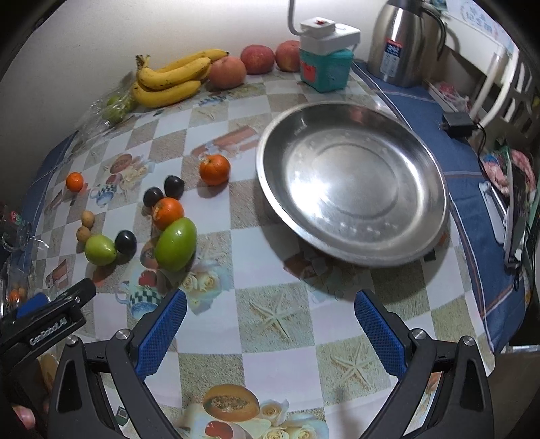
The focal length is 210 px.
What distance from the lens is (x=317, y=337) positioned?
0.17m

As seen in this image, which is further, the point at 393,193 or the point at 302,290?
the point at 393,193

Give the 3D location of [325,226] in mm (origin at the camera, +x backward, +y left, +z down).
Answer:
(-206, -57, -6)

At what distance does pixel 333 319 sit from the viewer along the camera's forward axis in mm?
170

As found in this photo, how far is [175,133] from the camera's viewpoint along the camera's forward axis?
0.920 feet

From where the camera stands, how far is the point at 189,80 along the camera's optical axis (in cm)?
30.4

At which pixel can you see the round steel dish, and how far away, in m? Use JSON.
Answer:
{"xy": [350, 192], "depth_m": 0.220}

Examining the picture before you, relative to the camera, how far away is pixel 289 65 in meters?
0.32

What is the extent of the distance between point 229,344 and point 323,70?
0.40 m

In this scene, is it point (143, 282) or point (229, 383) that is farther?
point (143, 282)

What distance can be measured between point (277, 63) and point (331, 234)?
0.39 metres

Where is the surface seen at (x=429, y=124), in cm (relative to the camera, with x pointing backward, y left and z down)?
(-26.8, -30.9, -20.7)

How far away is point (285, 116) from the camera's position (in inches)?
9.08

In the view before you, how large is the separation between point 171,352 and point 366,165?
310 mm

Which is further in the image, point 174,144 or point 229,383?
point 174,144

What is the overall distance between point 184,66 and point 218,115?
15.7 centimetres

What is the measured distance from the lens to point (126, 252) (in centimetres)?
20.1

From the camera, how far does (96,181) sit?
269 mm
